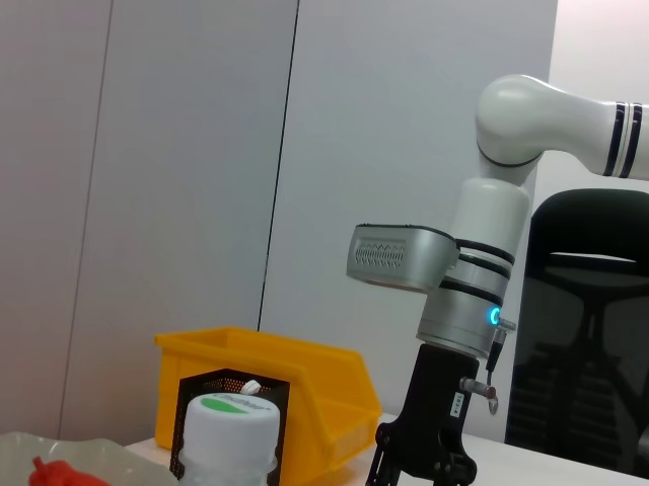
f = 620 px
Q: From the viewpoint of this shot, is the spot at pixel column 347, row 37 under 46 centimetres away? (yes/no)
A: no
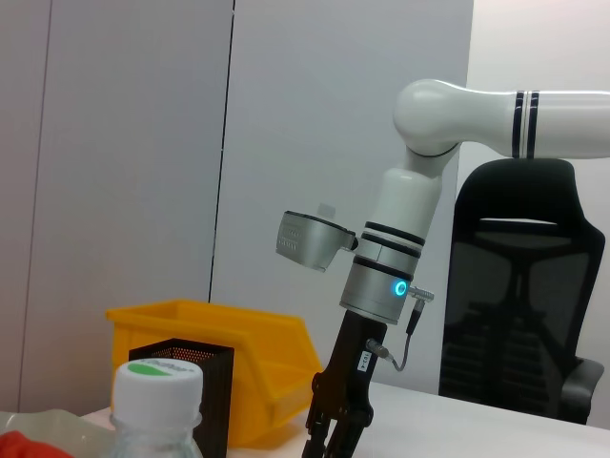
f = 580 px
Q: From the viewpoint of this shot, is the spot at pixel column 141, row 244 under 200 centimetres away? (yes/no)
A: yes
